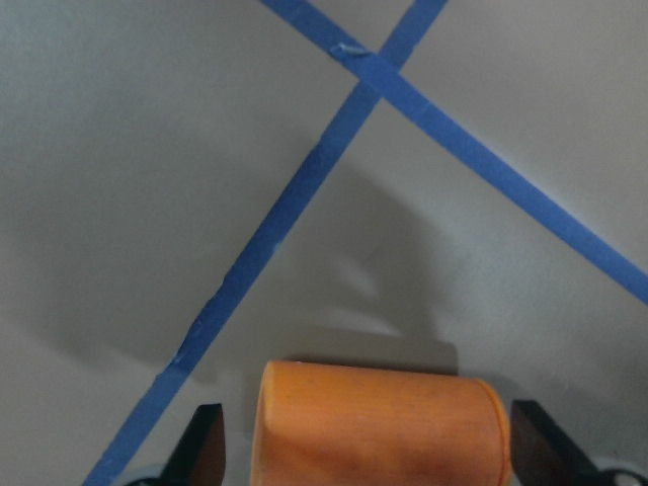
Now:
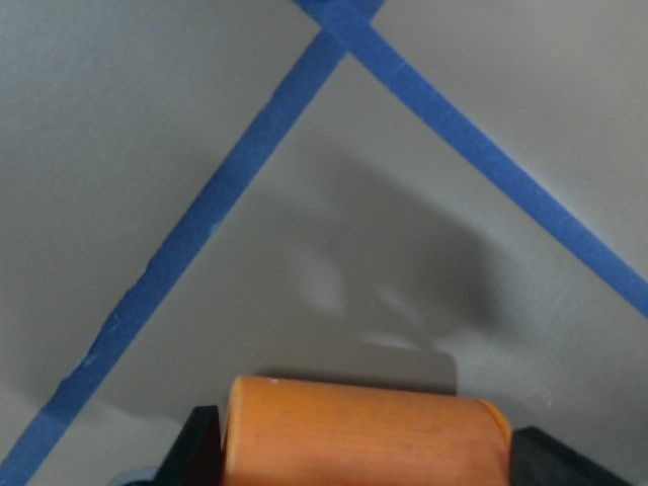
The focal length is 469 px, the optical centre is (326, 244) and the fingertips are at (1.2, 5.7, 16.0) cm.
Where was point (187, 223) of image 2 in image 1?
[255, 243]
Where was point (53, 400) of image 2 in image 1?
[151, 389]
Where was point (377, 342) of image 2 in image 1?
[402, 336]
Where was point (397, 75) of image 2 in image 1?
[423, 113]
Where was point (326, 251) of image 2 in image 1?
[368, 261]
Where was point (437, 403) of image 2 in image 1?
[436, 378]
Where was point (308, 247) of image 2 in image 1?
[353, 259]
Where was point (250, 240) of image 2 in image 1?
[306, 255]
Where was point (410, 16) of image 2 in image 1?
[432, 65]
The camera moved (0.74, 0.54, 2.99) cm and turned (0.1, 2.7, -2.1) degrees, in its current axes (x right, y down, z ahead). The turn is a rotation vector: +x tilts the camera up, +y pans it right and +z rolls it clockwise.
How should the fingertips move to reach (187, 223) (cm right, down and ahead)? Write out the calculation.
Match in image 1: (255, 243)
Lens distortion: small
Corrected for the turn = (255, 243) rotated by (-0.1, -2.7, 2.1) degrees = (232, 241)
Shift in x = 232 - 187 = 45 px
Pixels from centre = 232 - 326 = -94 px
Depth = (focal length * move right - pixels from centre * move ahead) / shift = (469 * 0.74 - (-94) * 2.99) / 45 = (347.06 - (-281.06)) / 45 = 628.12 / 45 = 14.0 cm
Right of the camera = (x - centre x) * depth / focal length = (187 - 326) * 14.0 / 469 = -4.1 cm
Down from the camera = (y - centre y) * depth / focal length = (223 - 244) * 14.0 / 469 = -0.6 cm
Offset = (right, down, depth) - fingertips = (-4.1, -0.6, 14.0) - (1.2, 5.7, 16.0) = (-5.3, -6.3, -2.0) cm
Would closing now pinch that exact spot? no
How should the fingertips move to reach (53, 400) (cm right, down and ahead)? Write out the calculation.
Match in image 1: (151, 389)
Lens distortion: small
Corrected for the turn = (151, 389) rotated by (-0.1, -2.7, 2.1) degrees = (120, 386)
Shift in x = 120 - 53 = 67 px
Pixels from centre = 120 - 326 = -206 px
Depth = (focal length * move right - pixels from centre * move ahead) / shift = (469 * 0.74 - (-206) * 2.99) / 67 = (347.06 - (-615.94)) / 67 = 963 / 67 = 14.4 cm
Right of the camera = (x - centre x) * depth / focal length = (53 - 326) * 14.4 / 469 = -8.4 cm
Down from the camera = (y - centre y) * depth / focal length = (400 - 244) * 14.4 / 469 = 4.8 cm
Offset = (right, down, depth) - fingertips = (-8.4, 4.8, 14.4) - (1.2, 5.7, 16.0) = (-9.6, -0.9, -1.6) cm
Would closing now pinch that exact spot? no
